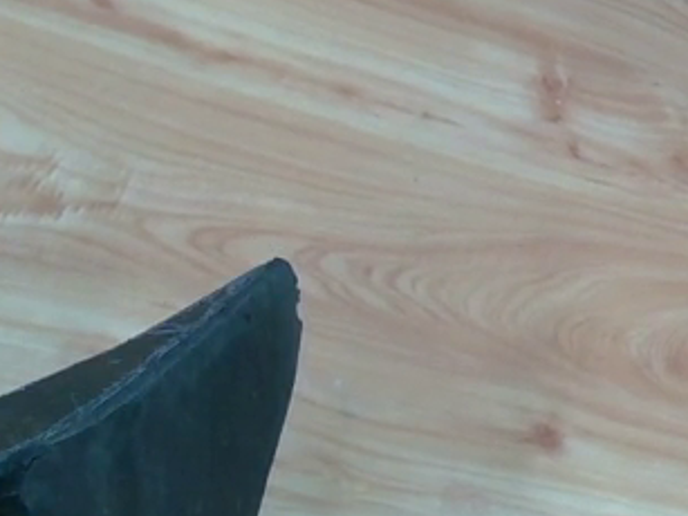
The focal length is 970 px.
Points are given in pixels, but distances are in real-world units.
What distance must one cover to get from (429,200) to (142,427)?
0.353 m

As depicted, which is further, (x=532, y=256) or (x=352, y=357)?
(x=532, y=256)

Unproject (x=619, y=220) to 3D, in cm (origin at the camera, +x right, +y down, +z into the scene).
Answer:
(13.6, -1.8, 46.7)

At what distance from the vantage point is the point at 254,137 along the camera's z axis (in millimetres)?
443

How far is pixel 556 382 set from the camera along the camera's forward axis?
0.439 m

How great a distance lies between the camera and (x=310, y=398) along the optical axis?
417mm

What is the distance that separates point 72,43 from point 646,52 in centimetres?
27.7

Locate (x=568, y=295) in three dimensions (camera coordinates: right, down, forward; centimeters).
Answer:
(10.5, 1.8, 45.1)

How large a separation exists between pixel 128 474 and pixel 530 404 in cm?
34.8

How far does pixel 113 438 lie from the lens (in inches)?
3.92

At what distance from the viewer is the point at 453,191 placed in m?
0.454

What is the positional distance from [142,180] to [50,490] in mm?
348

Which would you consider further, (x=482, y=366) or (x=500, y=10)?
(x=500, y=10)

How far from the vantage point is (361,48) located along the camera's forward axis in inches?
18.28

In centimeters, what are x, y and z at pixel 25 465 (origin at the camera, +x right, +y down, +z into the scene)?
(-2.4, 1.6, 8.7)

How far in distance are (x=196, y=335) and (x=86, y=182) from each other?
320mm

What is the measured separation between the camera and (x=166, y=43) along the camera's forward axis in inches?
17.60

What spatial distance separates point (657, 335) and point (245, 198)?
201 millimetres

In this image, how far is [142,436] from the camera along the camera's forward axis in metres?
0.106

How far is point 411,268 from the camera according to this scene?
440 mm

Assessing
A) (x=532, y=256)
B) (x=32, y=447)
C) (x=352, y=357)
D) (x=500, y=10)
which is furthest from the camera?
(x=500, y=10)

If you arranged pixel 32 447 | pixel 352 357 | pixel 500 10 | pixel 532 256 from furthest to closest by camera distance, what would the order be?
1. pixel 500 10
2. pixel 532 256
3. pixel 352 357
4. pixel 32 447
